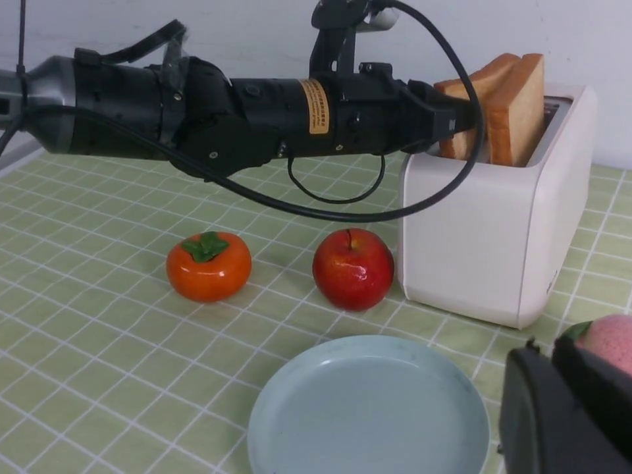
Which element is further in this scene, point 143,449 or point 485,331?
point 485,331

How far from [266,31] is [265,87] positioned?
22.24 inches

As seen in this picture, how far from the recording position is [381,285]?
567 millimetres

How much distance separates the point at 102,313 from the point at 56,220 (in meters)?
0.261

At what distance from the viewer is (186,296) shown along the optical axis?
617 mm

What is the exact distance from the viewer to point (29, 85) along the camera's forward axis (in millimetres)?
328

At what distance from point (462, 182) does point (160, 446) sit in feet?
1.077

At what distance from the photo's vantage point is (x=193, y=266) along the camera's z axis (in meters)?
0.608

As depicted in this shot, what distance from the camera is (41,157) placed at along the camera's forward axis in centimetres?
105.9

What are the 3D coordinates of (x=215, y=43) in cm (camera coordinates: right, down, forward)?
(-16.3, -31.4, 97.6)

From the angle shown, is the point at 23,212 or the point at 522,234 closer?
the point at 522,234

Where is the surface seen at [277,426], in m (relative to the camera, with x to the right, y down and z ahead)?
(-0.032, 0.156, 0.488)

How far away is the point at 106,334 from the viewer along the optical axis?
628mm

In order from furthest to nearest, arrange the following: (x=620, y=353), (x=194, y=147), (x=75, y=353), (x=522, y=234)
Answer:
(x=75, y=353)
(x=522, y=234)
(x=620, y=353)
(x=194, y=147)

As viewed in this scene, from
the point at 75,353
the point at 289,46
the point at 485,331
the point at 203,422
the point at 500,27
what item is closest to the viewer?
the point at 203,422

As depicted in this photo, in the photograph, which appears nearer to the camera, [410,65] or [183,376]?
[183,376]

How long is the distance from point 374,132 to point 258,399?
0.239 m

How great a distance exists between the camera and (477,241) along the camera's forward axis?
0.491 metres

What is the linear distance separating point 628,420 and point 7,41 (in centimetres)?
126.4

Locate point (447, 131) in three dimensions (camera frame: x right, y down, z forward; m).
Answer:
(0.094, -0.075, 0.429)

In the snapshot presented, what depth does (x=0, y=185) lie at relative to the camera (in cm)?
98.1

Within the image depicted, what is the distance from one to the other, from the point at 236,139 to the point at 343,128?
0.271 ft

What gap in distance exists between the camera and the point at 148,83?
35.4 cm
